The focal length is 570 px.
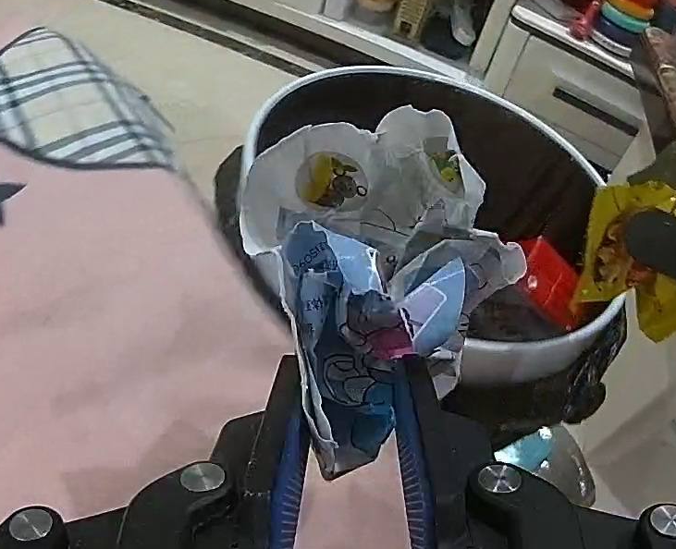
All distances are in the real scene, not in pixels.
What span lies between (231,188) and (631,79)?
1044 mm

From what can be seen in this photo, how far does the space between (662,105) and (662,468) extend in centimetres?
47.8

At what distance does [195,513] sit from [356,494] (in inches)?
4.97

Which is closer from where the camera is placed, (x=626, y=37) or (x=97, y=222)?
(x=97, y=222)

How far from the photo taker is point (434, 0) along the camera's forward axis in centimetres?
121.4

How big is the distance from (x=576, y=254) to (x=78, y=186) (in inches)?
10.52

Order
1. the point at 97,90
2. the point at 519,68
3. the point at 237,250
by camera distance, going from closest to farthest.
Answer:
the point at 237,250
the point at 97,90
the point at 519,68

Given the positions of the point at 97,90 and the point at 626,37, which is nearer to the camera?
the point at 97,90

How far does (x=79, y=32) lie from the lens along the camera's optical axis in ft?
3.925

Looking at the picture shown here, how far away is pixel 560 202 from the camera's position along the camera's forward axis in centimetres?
32.3

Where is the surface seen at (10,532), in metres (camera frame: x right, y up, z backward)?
(-0.046, -0.037, -0.065)

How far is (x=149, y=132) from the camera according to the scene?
288 millimetres

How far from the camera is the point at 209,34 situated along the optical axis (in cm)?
128.8

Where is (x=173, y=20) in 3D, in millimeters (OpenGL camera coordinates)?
(-419, 633, -1298)

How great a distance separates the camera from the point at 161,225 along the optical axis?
9.58 inches

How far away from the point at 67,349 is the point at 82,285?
31 mm

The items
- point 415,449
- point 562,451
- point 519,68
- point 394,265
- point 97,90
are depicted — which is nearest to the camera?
point 415,449

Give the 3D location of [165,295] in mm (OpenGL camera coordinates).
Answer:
(-69, -9, -221)

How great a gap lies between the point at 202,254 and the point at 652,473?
0.678 metres

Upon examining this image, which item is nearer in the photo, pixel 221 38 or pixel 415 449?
pixel 415 449

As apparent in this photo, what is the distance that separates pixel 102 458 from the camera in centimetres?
17.4

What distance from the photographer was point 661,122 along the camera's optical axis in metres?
0.609

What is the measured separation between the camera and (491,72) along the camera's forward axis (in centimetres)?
115.6
